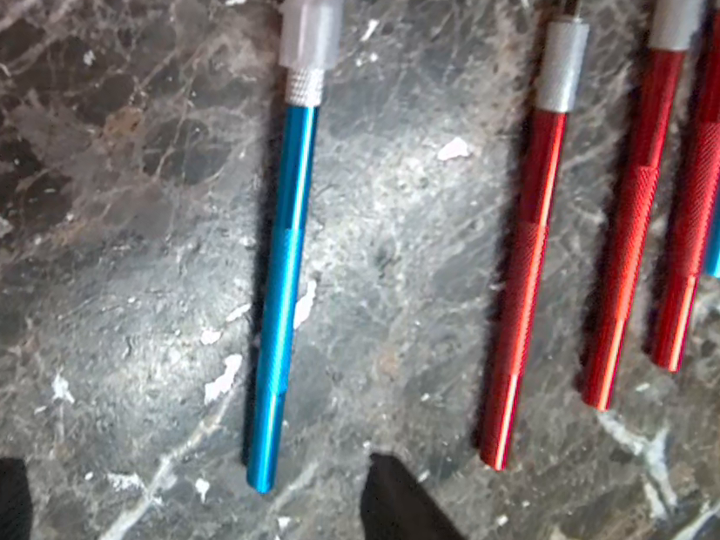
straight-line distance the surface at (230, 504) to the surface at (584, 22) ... 15 cm
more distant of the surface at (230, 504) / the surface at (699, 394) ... The surface at (699, 394)
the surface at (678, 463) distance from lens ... 23 cm
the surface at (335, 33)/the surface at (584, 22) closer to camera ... The surface at (335, 33)
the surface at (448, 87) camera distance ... 15 cm
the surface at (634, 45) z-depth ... 17 cm
